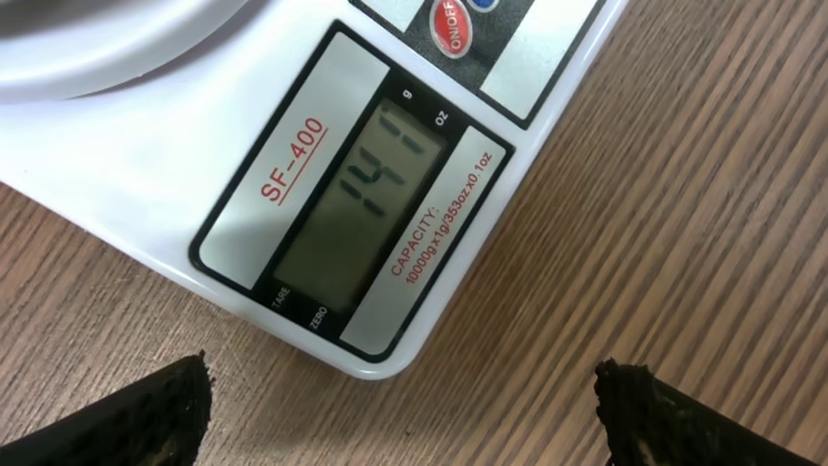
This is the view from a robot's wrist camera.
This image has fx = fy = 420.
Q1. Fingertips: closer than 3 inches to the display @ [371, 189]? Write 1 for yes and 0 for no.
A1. 1

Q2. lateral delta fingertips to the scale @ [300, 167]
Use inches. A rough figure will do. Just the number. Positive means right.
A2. -1

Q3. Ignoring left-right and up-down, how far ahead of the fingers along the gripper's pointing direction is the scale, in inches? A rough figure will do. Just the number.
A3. 1

